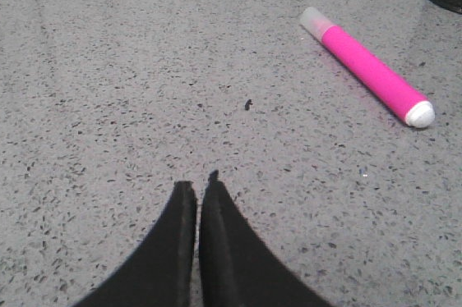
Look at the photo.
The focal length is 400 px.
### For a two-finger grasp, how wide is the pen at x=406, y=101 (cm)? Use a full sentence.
The width of the pen at x=406, y=101 is 1.6 cm.

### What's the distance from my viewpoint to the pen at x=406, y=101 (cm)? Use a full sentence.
In this image, the depth of the pen at x=406, y=101 is roughly 20.9 cm.

